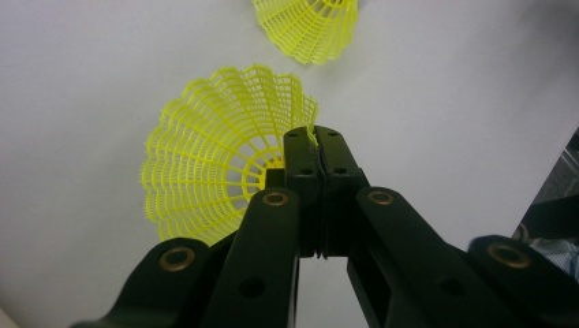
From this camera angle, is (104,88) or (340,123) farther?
(340,123)

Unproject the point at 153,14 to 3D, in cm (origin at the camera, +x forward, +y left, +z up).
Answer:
(17.2, 8.0, 8.8)

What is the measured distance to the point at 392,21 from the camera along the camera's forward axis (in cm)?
21.2

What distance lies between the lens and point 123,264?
14.9cm

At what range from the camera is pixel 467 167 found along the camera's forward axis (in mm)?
208

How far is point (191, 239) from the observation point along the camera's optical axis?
6.8cm

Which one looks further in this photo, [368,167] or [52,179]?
[368,167]

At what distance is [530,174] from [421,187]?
9.6 centimetres

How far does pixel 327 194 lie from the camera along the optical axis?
8.7 centimetres

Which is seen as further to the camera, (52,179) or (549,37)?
(549,37)

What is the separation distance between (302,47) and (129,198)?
135 millimetres

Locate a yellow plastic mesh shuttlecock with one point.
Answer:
(220, 164)

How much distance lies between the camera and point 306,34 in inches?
7.47

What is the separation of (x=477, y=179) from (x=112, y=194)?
231 millimetres

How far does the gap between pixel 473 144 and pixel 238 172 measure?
0.17 m

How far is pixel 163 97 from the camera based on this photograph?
0.17 meters

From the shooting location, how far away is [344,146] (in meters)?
0.11

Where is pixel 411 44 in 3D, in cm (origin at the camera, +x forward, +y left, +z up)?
(21.3, -8.8, 8.7)
